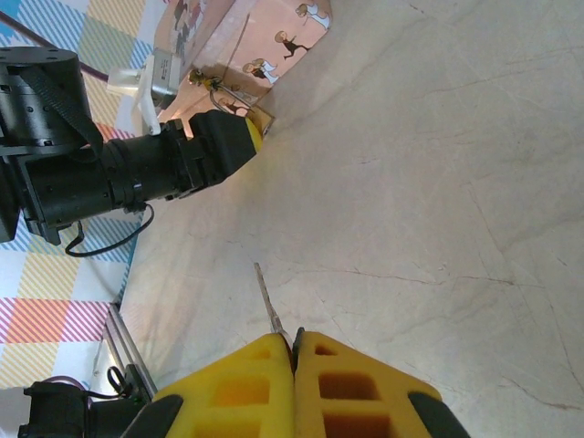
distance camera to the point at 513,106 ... 19 centimeters
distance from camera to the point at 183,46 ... 39 centimeters
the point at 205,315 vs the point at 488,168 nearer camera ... the point at 488,168
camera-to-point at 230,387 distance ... 7 centimeters
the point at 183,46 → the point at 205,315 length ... 30 centimeters
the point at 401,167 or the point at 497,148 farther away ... the point at 401,167
